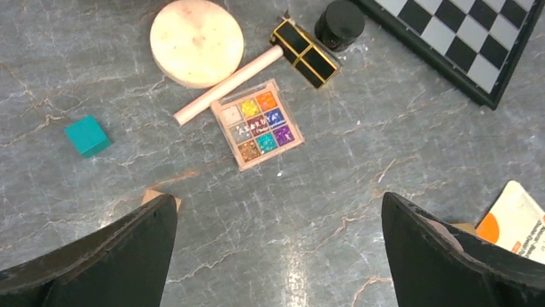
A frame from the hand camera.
Width of the black pot @ <339, 21> please. No need to be exact. Don't use digits.
=> Two inches
Let's figure out how wide the teal cube @ <88, 136> is. No need to be exact. Don't use digits.
=> One inch
Pick the farther one: the round peach compact @ <196, 41> or the teal cube @ <88, 136>.
=> The round peach compact
From where this photo was taken, how far away is the black-gold case @ <303, 52>? No need to be exact. Don't use digits.
=> Fifteen inches
Quick check: width of the round peach compact @ <196, 41>? No need to be exact. Don't use digits.
=> Four inches
How wide must the gripper open to fit around the multicolour eyeshadow palette @ <260, 124>? No need to be exact. Don't use digits.
=> Three inches
I want to know how far the pink stick @ <229, 85> is from the camera. No need to be exact. Don't use digits.
=> Fifteen inches
